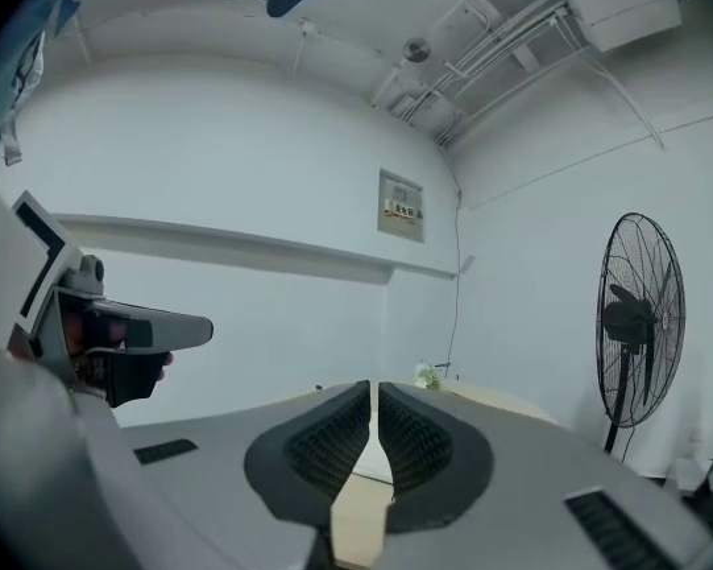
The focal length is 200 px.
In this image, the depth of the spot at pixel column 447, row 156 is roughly 1965 millimeters.
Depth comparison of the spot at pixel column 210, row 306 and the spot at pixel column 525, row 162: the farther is the spot at pixel column 525, row 162.
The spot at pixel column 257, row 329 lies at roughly 1115 millimeters from the camera.
